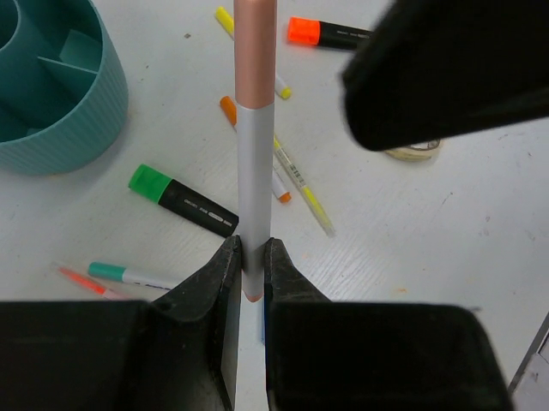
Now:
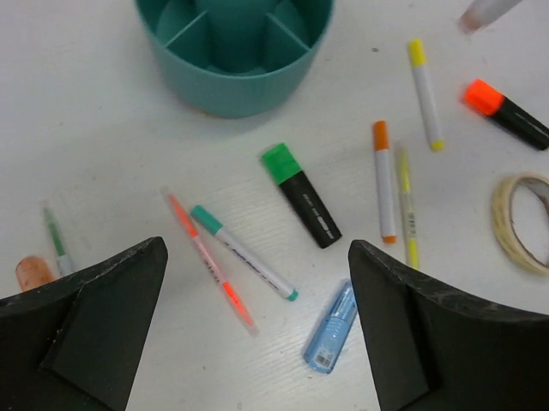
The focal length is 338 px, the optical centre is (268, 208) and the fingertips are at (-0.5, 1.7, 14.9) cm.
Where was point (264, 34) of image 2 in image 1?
[52, 75]
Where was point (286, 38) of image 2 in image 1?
[70, 69]
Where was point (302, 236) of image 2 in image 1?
[207, 237]
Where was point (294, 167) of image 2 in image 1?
[164, 180]
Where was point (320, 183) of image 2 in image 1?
[197, 182]
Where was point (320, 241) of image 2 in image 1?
[223, 234]
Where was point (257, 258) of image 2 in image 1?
[174, 279]
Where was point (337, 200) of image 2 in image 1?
[221, 189]
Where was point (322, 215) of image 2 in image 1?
[211, 210]
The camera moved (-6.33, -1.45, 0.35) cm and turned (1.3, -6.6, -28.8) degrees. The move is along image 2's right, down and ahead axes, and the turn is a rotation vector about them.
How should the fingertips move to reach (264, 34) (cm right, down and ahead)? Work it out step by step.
In image 1: (52, 75)
Lens distortion: small
Corrected for the turn = (52, 75) rotated by (-1.3, 6.6, 28.8) degrees = (185, 17)
Parallax in x = 185 - 264 = -79 px
Pixels from centre = 185 - 268 = -83 px
Depth = (focal length * move right - pixels from centre * move ahead) / parallax = (338 * (-6.33) - (-83) * 0.35) / (-79) = (-2139.54 - (-29.05)) / (-79) = -2110.49 / (-79) = 26.7 cm
Right of the camera: about -0.3 cm
Down from the camera: about -13.9 cm
Offset = (right, down, depth) - fingertips = (-0.3, -13.9, 26.7) - (-0.5, 1.7, 14.9) = (0.2, -15.6, 11.8) cm
Would closing now pinch that exact spot? no
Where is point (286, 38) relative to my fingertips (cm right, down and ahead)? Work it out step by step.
In image 1: (70, 69)
Lens distortion: small
Corrected for the turn = (70, 69) rotated by (-1.3, 6.6, 28.8) degrees = (202, 19)
Parallax in x = 202 - 286 = -84 px
Pixels from centre = 202 - 268 = -66 px
Depth = (focal length * move right - pixels from centre * move ahead) / parallax = (338 * (-6.33) - (-66) * 0.35) / (-84) = (-2139.54 - (-23.1)) / (-84) = -2116.44 / (-84) = 25.2 cm
Right of the camera: about 1.4 cm
Down from the camera: about -12.9 cm
Offset = (right, down, depth) - fingertips = (1.4, -12.9, 25.2) - (-0.5, 1.7, 14.9) = (1.9, -14.6, 10.3) cm
Would closing now pinch that exact spot? no
